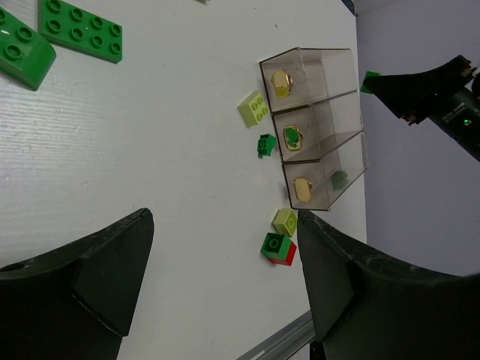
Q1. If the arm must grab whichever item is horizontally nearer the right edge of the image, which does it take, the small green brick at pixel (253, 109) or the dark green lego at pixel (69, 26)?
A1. the small green brick

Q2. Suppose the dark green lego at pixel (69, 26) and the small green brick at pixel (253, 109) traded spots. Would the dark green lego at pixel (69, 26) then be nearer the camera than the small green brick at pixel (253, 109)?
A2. no

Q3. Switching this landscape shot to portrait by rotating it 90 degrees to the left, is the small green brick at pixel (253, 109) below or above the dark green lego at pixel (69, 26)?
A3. above

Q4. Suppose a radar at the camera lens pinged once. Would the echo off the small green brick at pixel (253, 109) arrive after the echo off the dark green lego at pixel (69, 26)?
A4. yes

